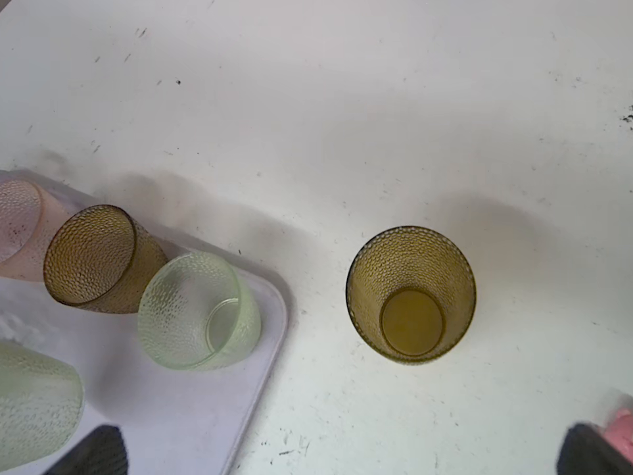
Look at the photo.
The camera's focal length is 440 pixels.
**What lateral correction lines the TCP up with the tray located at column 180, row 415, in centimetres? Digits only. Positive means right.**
-12.4

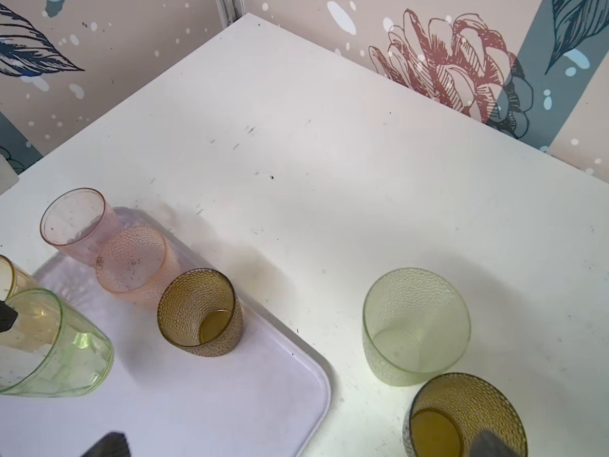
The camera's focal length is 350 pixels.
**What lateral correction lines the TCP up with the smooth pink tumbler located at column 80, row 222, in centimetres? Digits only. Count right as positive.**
-27.1

